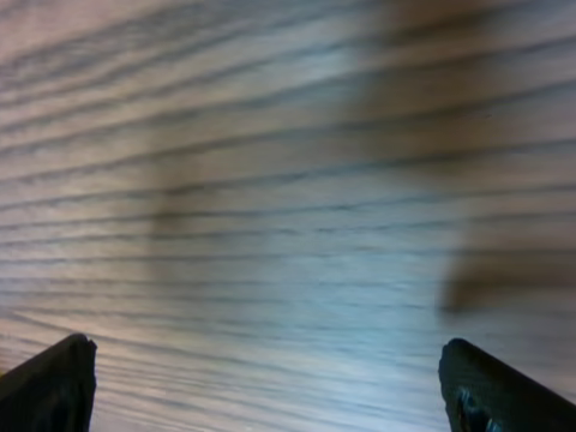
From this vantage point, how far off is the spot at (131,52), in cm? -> about 8.9 cm
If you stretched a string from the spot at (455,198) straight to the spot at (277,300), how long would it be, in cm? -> about 5.6 cm
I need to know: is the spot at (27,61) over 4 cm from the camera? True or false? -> true
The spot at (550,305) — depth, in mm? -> about 96 mm
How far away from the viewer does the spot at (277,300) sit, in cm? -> about 11.4 cm
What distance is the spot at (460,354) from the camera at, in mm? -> about 87 mm
